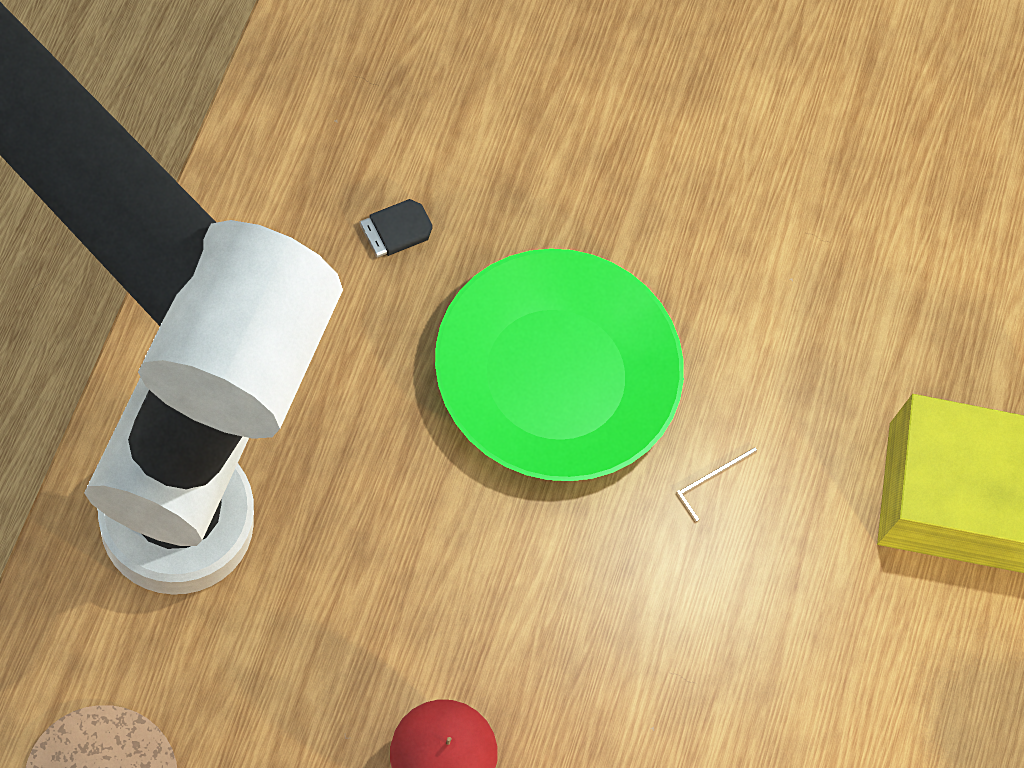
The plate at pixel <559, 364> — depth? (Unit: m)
1.48
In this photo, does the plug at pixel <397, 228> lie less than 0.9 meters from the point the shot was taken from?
No.
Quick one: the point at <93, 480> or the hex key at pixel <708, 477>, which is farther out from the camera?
hex key at pixel <708, 477>
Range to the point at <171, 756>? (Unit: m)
1.36
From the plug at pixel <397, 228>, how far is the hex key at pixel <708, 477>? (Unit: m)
0.27
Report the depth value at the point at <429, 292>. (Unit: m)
1.50
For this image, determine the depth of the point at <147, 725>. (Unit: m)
1.36
